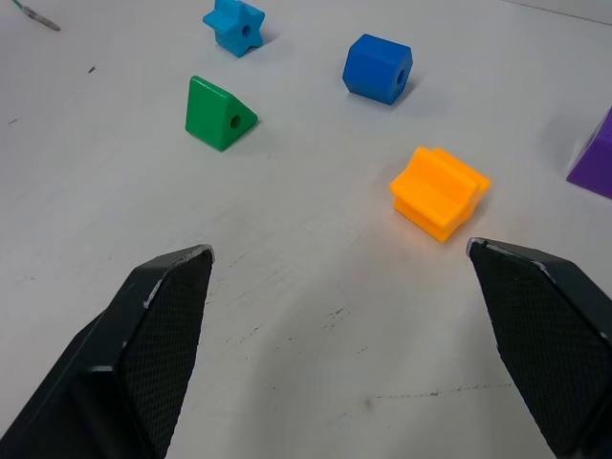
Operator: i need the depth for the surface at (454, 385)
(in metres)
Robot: Somewhere near 0.123 m.
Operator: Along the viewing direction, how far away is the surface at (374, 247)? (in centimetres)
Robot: Around 16.1 cm.
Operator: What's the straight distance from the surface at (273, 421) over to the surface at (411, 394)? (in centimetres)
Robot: I get 4.7 cm.
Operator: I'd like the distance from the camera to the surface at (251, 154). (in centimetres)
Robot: 20.1 cm, roughly.
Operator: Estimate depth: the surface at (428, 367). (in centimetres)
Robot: That's 12.9 cm.
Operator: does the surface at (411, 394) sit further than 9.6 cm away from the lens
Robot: Yes
